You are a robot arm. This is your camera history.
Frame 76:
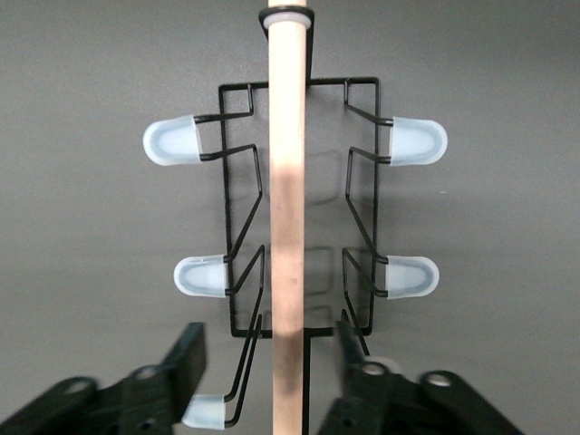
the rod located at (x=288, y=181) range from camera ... 133 mm.
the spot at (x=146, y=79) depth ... 299 mm.
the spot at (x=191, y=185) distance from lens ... 315 mm.
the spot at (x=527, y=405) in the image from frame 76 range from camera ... 344 mm.
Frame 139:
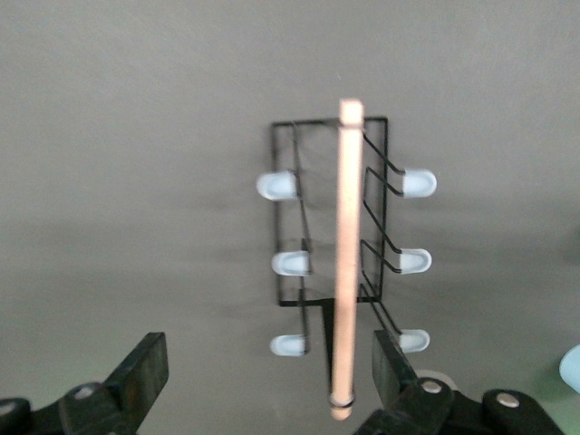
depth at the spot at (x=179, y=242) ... 440 mm.
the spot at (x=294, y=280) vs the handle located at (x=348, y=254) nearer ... The handle located at (x=348, y=254).
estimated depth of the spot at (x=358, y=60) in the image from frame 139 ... 386 mm.
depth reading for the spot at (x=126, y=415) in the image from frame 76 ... 87 mm.
